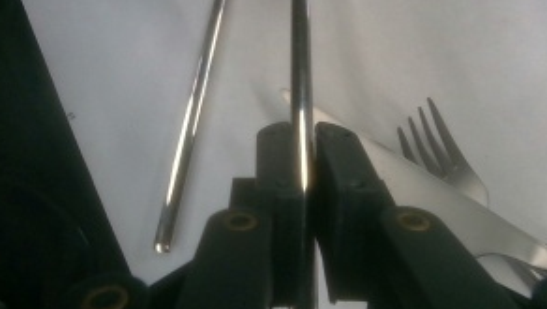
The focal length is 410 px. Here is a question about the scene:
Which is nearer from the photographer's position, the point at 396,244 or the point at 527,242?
the point at 396,244

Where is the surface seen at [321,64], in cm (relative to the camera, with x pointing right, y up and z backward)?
(2.0, 3.8, -16.8)

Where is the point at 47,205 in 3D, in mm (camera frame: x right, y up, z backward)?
(-128, -29, -230)

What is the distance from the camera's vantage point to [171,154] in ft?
0.539

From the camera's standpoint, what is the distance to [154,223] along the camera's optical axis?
164mm

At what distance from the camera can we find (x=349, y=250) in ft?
0.255

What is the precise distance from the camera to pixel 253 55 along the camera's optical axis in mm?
166

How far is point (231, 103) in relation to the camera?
16.6cm

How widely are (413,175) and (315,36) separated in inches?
2.68

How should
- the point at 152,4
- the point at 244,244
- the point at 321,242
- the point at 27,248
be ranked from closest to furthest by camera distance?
the point at 244,244 < the point at 321,242 < the point at 152,4 < the point at 27,248

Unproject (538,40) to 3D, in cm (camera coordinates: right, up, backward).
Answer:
(11.6, 5.0, -17.6)

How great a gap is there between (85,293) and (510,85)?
18.2 centimetres

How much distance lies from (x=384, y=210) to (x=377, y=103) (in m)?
0.104

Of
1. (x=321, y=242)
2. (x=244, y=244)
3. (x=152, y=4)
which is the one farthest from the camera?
(x=152, y=4)

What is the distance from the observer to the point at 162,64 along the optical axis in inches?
6.43

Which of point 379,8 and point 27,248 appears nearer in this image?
point 379,8

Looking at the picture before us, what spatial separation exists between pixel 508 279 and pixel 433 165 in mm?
58

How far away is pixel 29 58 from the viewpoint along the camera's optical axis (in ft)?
0.724

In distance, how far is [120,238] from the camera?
0.535 feet

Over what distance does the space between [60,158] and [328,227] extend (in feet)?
0.654

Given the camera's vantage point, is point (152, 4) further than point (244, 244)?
Yes

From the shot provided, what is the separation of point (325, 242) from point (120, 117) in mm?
112

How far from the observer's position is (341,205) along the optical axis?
77 millimetres
